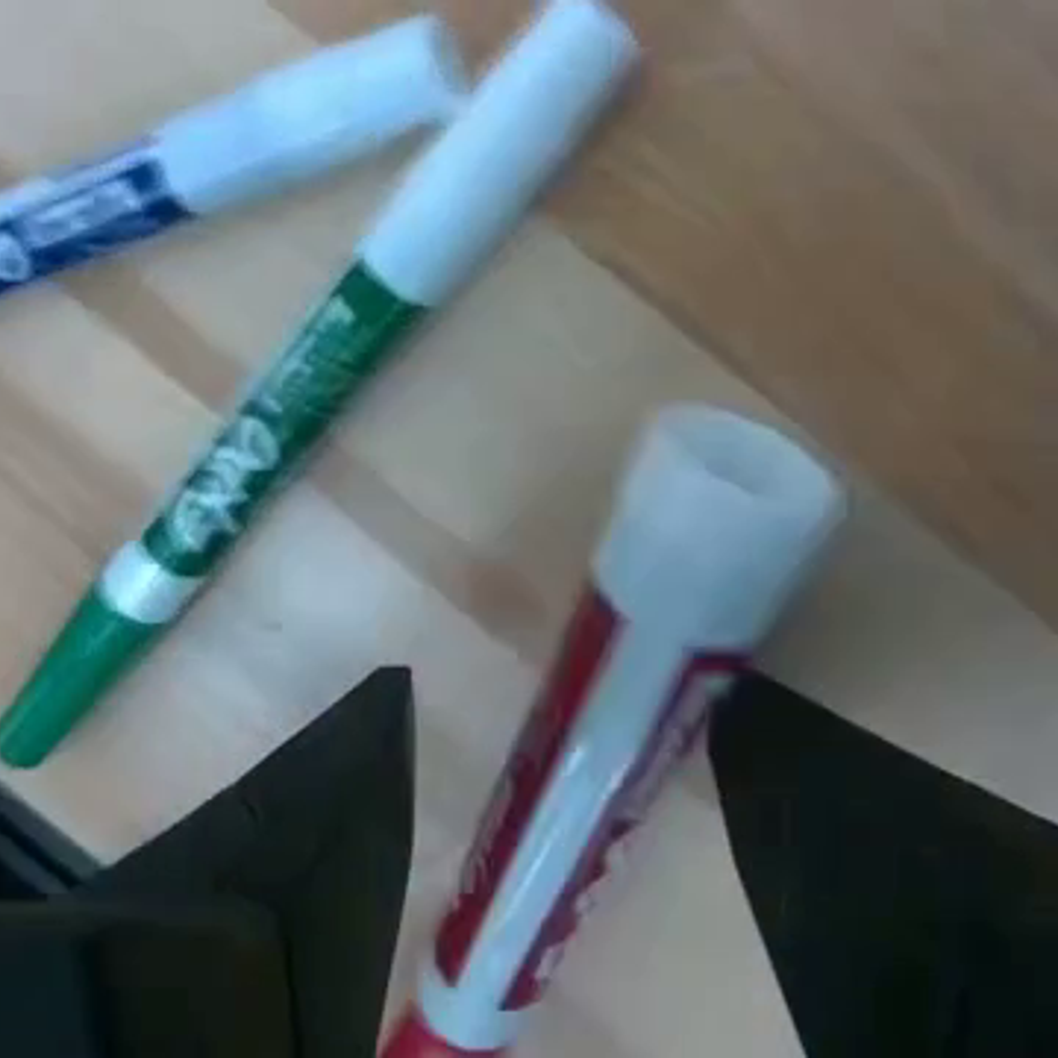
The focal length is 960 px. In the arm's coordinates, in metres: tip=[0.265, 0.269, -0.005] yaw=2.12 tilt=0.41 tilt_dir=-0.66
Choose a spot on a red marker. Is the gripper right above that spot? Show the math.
Red marker: at (727, 509)
Going straight down, the gripper lands at: (566, 695)
Gap right in the image ≈ 0.016 m
Gap up in the image ≈ 0.031 m
Image right, in the arm's axes = (cos(yaw), sin(yaw)) = (cos(2.12), sin(2.12)) = (-0.522, 0.853)
Image up, in the arm's axes = (-sin(yaw), cos(yaw)) = (-0.853, -0.522)
Move = gap right × image right + gap up × image up = 0.016 × (-0.522, 0.853) + 0.031 × (-0.853, -0.522) = (-0.035, -0.003) m
Target = tip + move = (0.265, 0.269) + (-0.035, -0.003) = (0.230, 0.266) m
Length of the move = √((-0.035)² + (-0.003)²) = 0.035 m
Lined up (within 0.02 m)? 0.035 ≥ 0.02, so no
